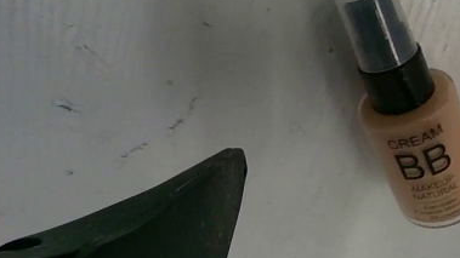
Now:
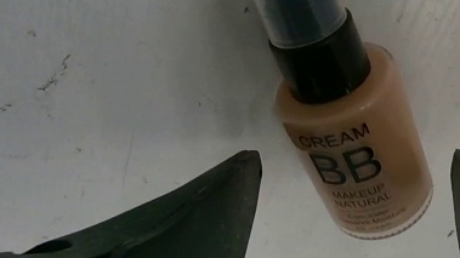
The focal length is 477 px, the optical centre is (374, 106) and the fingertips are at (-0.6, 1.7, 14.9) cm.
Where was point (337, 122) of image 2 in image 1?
[415, 126]
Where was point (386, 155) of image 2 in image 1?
[453, 151]
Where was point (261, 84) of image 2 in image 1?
[339, 109]
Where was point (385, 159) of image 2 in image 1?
[452, 154]
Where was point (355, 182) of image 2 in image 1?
[431, 175]
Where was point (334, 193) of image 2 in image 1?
[413, 187]
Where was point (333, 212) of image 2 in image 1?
[409, 206]
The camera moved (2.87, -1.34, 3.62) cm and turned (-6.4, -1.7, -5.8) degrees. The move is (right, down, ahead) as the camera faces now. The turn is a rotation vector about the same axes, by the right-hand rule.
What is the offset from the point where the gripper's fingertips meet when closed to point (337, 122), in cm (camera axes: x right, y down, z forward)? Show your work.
In image 1: (415, 126)
Lens distortion: small
Without the rotation = (415, 126) rotated by (6.4, 1.7, 5.8) degrees = (430, 78)
Disparity in x = 430 - 337 = 93 px
Pixels from centre = 430 - 374 = 56 px
Depth = (focal length · move right - pixels from centre · move ahead) / disparity = (477 · 2.87 - 56 · 3.62) / 93 = (1368.99 - 202.72) / 93 = 1166.27 / 93 = 12.5 cm
Right of the camera = (x - centre x) · depth / focal length = (337 - 374) · 12.5 / 477 = -1.0 cm
Down from the camera = (y - centre y) · depth / focal length = (122 - 106) · 12.5 / 477 = 0.4 cm
From the fingertips = (right, down, depth) - fingertips = (-1.0, 0.4, 12.5) - (-0.6, 1.7, 14.9) = (-0.4, -1.3, -2.4) cm
Is that point where the fingertips would close? no
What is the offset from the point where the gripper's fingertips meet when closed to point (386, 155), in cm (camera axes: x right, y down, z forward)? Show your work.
In image 1: (453, 151)
Lens distortion: small
Without the rotation = (453, 151) rotated by (6.4, 1.7, 5.8) degrees = (465, 106)
Disparity in x = 465 - 386 = 79 px
Pixels from centre = 465 - 374 = 91 px
Depth = (focal length · move right - pixels from centre · move ahead) / disparity = (477 · 2.87 - 91 · 3.62) / 79 = (1368.99 - 329.42) / 79 = 1039.57 / 79 = 13.2 cm
Right of the camera = (x - centre x) · depth / focal length = (386 - 374) · 13.2 / 477 = 0.3 cm
Down from the camera = (y - centre y) · depth / focal length = (155 - 106) · 13.2 / 477 = 1.4 cm
From the fingertips = (right, down, depth) - fingertips = (0.3, 1.4, 13.2) - (-0.6, 1.7, 14.9) = (0.9, -0.3, -1.7) cm
Is that point where the fingertips would close? maybe
